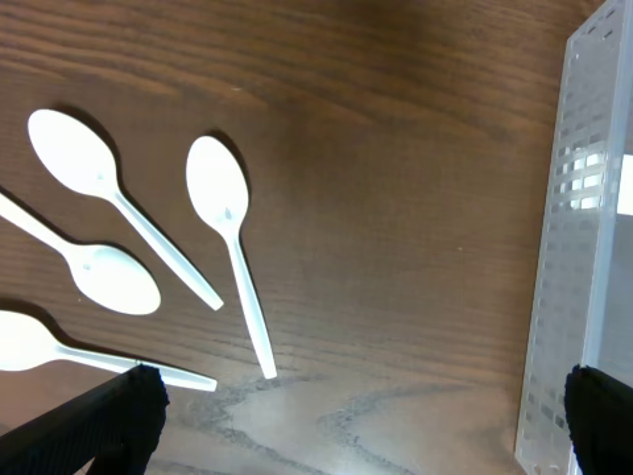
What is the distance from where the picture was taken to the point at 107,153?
299 mm

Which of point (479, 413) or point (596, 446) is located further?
point (479, 413)

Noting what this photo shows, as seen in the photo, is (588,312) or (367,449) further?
(367,449)

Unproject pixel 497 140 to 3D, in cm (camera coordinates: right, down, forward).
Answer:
(13.4, -7.1, 30.3)

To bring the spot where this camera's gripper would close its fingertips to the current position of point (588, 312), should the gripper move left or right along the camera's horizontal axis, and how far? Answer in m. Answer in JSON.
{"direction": "right", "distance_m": 0.142}

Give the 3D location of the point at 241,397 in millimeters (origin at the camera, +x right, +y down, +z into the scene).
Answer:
(-51, 111, 302)

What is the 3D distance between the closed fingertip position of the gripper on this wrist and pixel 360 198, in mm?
218

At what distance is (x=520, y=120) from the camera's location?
0.304 metres

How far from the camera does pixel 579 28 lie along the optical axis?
11.27 inches

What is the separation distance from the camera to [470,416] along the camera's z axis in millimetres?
302

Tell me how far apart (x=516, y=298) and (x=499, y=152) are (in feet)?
0.358

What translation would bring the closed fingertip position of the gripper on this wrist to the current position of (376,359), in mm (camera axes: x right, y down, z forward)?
(34, 53, 207)

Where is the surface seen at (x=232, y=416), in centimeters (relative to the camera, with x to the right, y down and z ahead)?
(-5.7, 12.4, 30.2)

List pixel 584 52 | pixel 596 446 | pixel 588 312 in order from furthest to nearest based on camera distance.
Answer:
1. pixel 584 52
2. pixel 588 312
3. pixel 596 446

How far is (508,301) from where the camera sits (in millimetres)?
303

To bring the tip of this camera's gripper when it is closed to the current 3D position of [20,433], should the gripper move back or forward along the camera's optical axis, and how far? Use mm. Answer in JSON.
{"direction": "back", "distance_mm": 26}

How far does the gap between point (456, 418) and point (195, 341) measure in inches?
7.64

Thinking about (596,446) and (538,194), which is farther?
(538,194)

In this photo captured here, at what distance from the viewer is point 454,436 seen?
0.302 metres

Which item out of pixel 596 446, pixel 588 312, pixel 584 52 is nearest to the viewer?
pixel 596 446

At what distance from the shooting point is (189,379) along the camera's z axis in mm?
302

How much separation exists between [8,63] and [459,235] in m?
0.327

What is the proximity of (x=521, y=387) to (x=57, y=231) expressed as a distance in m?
0.344

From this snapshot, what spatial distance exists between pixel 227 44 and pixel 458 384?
0.292m

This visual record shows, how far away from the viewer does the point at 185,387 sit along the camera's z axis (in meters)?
0.302

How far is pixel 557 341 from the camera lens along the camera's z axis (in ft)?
0.846

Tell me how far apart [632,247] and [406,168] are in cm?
18.4
